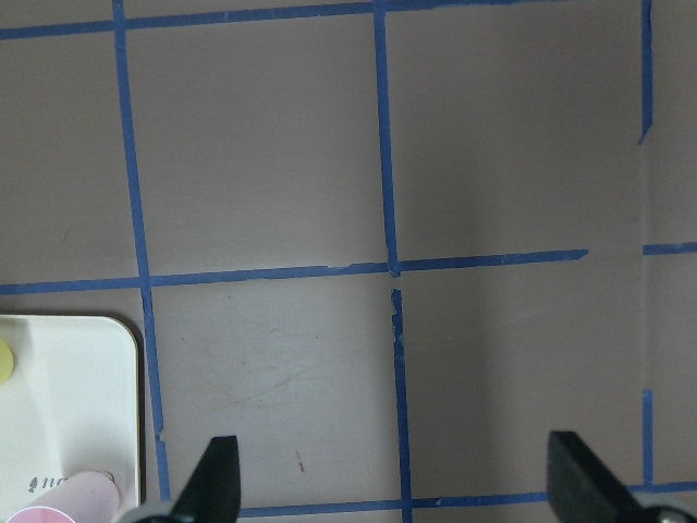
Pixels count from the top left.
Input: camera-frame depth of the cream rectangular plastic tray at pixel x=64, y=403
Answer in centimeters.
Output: 49.9
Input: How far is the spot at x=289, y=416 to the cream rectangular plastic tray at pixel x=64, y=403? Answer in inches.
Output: 8.8
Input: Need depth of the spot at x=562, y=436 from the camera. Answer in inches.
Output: 5.5
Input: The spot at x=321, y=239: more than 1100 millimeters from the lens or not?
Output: No
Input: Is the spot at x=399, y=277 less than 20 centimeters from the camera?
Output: No
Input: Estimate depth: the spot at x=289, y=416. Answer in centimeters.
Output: 50.1
